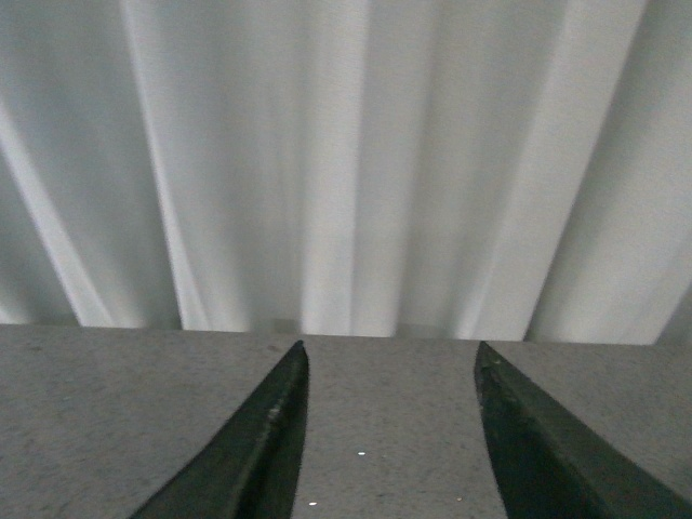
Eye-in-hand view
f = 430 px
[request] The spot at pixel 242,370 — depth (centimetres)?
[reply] Roughly 50.3 cm.
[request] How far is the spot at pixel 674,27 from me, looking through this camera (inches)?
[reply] 13.5 in, roughly.
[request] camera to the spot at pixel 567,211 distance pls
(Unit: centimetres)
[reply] 42.7 cm from the camera.
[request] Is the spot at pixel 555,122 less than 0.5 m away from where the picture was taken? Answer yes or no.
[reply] yes
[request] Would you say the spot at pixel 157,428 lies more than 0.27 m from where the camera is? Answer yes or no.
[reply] yes
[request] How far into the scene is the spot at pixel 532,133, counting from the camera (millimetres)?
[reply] Somewhere near 378 mm.
